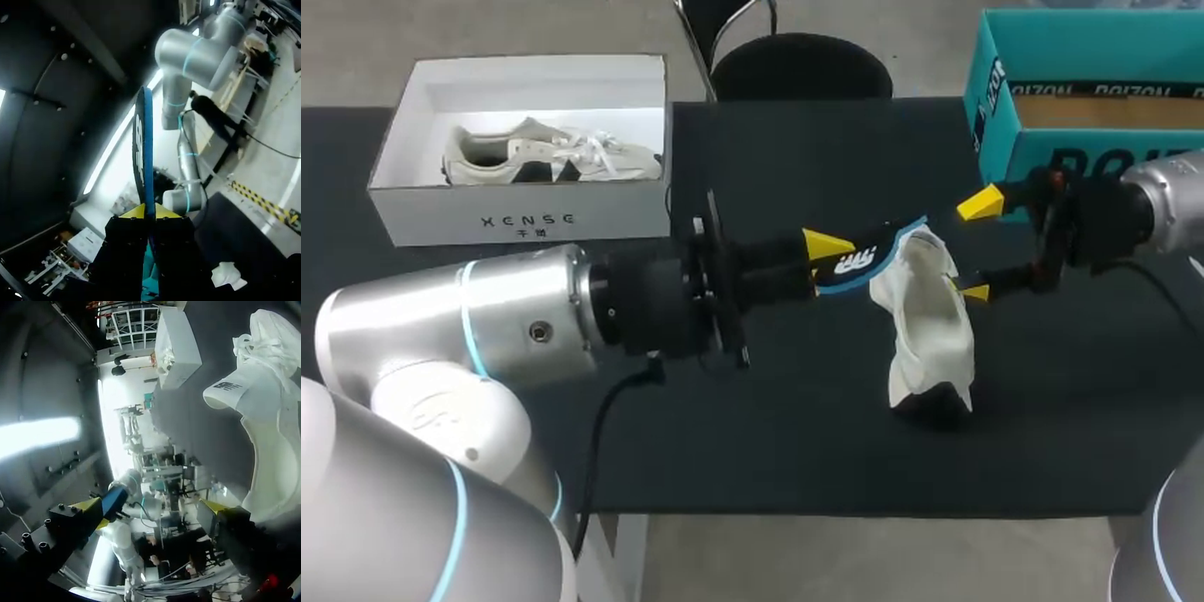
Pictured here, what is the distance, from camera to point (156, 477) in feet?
7.626

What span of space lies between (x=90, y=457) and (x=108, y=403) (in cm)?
200.2

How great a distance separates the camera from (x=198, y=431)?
53.6 cm

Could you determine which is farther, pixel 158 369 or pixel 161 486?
pixel 161 486

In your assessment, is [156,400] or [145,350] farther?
[145,350]

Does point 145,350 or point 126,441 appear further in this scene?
point 145,350

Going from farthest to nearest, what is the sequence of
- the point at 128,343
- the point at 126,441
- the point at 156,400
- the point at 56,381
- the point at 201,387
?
the point at 128,343 > the point at 56,381 > the point at 156,400 > the point at 126,441 > the point at 201,387

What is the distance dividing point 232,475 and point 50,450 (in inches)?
118.95

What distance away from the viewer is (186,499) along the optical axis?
3.214 metres

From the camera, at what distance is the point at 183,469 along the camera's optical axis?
212.5 cm

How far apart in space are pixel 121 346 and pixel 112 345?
54.7 centimetres

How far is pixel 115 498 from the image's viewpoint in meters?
0.362

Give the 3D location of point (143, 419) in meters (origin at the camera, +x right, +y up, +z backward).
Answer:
(-0.240, 1.063, -4.273)

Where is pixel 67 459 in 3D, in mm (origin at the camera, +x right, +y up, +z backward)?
(-2086, -204, -2828)

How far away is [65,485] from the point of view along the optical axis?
2.280 meters

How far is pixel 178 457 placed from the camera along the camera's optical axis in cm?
258.9

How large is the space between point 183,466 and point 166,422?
1156 millimetres

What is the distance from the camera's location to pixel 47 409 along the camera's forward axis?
85.06 inches

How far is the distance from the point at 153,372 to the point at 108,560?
5585 mm

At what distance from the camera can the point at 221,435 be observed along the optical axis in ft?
1.155

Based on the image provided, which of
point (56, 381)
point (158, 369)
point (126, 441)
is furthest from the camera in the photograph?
point (56, 381)

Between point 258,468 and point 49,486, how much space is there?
2.732 m

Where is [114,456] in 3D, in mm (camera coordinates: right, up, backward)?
(-1266, -185, -4534)
